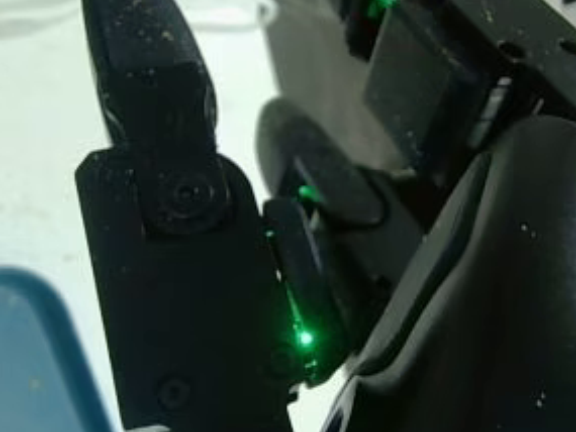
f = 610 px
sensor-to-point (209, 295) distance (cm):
7.8
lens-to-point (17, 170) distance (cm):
29.0
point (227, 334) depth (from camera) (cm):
7.6
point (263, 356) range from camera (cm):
7.5
